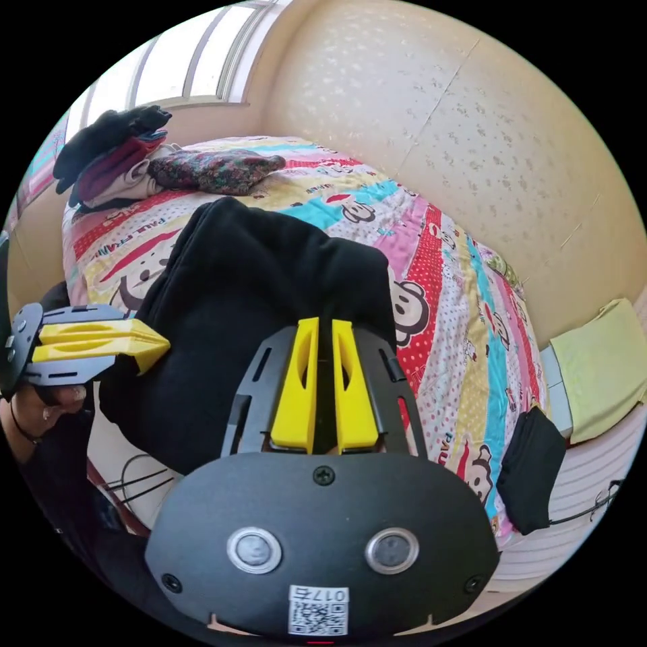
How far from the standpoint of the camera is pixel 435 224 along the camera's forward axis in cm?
81.5

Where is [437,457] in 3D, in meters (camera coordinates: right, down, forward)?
(0.164, 0.187, 0.204)

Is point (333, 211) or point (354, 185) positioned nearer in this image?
point (333, 211)

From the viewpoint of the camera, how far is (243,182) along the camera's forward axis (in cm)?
35.1

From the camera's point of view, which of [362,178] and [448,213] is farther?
[448,213]

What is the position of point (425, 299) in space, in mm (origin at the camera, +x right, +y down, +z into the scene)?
(230, -65, 386)

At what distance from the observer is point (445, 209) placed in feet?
3.317

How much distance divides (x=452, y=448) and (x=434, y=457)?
0.176 feet

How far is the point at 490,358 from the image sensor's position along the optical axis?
391 millimetres

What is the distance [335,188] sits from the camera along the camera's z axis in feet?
1.840

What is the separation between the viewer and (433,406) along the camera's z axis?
0.826ft

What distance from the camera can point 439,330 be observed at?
0.349 meters

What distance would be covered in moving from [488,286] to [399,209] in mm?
555

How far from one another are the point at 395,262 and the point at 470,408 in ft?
1.218

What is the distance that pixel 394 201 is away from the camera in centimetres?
77.5

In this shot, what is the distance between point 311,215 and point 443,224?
3.028ft

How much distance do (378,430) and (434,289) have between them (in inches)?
18.28

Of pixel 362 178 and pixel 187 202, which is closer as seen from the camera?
pixel 187 202

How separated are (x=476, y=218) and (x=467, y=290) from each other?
971mm

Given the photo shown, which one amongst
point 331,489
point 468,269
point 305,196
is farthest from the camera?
point 468,269

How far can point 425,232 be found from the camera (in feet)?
2.269

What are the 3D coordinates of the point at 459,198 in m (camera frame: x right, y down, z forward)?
(0.936, -0.891, 0.900)

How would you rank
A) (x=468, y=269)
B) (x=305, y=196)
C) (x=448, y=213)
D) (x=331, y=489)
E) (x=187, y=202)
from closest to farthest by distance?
1. (x=331, y=489)
2. (x=187, y=202)
3. (x=305, y=196)
4. (x=468, y=269)
5. (x=448, y=213)
